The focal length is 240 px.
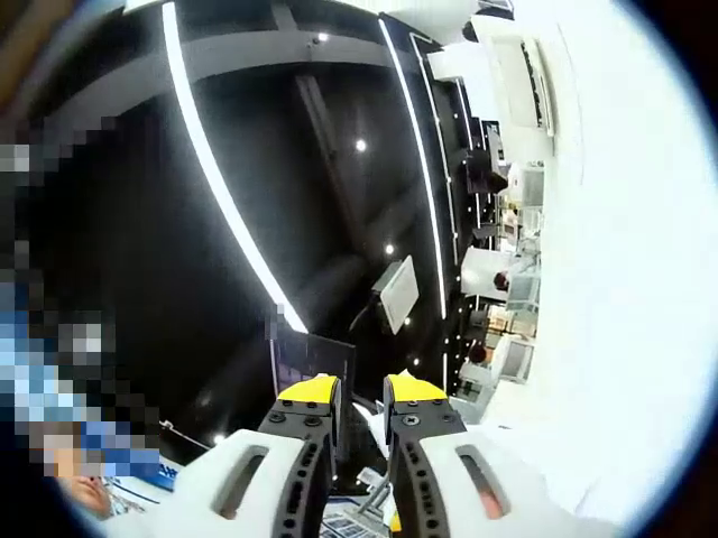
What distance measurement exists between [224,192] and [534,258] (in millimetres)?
3315

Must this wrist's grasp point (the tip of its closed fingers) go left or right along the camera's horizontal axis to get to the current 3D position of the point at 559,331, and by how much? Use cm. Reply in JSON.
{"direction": "right", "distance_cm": 31.9}

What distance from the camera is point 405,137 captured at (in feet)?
11.57

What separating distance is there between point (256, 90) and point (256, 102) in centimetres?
15.3

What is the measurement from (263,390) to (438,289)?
4106mm

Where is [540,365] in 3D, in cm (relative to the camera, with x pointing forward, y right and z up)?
(34.9, 36.6, -19.1)

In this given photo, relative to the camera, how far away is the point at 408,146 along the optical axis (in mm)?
3637

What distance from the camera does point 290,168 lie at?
7.312ft

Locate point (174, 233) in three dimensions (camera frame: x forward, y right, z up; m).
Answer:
(1.487, -1.527, 0.317)

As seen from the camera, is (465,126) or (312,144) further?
(465,126)

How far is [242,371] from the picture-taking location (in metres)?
2.17

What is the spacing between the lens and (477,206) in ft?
20.64

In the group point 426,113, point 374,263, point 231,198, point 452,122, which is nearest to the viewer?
point 231,198

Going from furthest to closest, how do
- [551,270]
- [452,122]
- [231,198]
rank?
[452,122] > [231,198] > [551,270]

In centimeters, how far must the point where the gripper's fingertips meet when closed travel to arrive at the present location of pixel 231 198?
175.5

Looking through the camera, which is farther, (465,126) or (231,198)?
(465,126)

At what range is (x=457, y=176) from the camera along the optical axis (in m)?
5.30

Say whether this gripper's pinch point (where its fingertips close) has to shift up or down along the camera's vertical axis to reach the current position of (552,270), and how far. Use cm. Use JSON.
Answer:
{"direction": "up", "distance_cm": 5.9}

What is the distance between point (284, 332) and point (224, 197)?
121.1 cm

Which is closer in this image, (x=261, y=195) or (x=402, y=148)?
(x=261, y=195)

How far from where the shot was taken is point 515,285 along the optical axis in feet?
8.06

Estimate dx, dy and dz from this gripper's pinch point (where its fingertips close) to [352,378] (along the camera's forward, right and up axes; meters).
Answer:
(0.588, -0.035, -0.291)

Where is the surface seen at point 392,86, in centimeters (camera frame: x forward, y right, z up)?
(306.0, 54.2, 313.3)

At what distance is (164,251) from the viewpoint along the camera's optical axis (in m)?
1.45

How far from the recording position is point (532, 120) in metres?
0.38

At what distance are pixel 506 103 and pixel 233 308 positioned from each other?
240.9 centimetres

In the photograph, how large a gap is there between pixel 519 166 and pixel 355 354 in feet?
7.43
